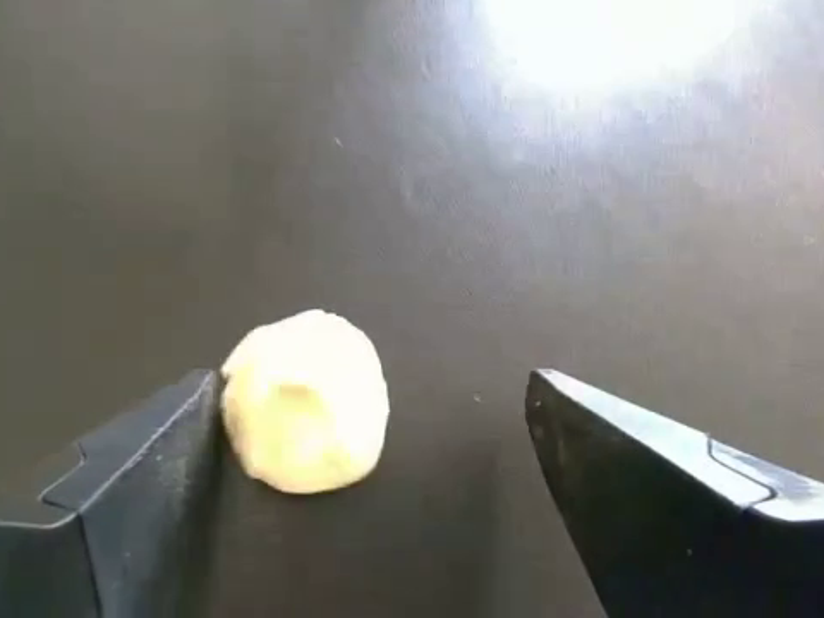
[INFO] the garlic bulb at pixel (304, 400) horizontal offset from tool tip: 0.7 inches left.
